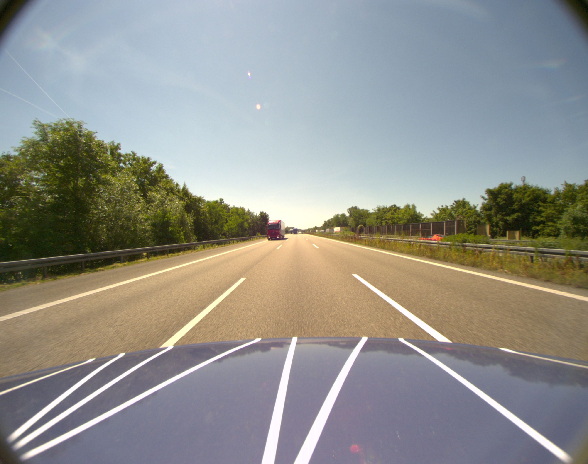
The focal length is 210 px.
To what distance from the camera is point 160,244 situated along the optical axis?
1722 cm

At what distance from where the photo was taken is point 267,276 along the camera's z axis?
773 centimetres

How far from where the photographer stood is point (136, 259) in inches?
572

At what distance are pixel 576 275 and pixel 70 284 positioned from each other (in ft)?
51.6

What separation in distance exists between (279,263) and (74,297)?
740cm

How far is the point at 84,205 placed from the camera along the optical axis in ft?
37.4

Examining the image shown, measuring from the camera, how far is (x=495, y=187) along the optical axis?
32.4 metres

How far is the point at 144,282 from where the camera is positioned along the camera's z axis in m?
7.25

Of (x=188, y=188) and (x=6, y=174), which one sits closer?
(x=6, y=174)

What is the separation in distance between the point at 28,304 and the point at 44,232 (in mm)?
6861

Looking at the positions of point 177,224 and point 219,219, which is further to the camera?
point 219,219

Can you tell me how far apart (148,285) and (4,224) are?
783cm

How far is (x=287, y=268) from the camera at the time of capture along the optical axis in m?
9.14

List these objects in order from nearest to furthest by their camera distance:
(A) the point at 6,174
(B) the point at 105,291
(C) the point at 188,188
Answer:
1. (B) the point at 105,291
2. (A) the point at 6,174
3. (C) the point at 188,188

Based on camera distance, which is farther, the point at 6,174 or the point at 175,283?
the point at 6,174

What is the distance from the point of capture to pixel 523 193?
30540 mm

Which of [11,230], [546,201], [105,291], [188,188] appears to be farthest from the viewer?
[546,201]

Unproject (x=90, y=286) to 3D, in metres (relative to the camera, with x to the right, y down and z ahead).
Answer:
(-6.88, 1.74, 6.95)

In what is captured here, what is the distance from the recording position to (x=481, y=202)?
3501cm

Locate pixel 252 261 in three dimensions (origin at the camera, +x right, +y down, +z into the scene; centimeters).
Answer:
(-242, 156, 1167)

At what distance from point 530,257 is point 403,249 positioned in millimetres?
6928

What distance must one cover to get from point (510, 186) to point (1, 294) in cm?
4985

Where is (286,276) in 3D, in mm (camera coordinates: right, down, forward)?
(-311, 1559, 7623)
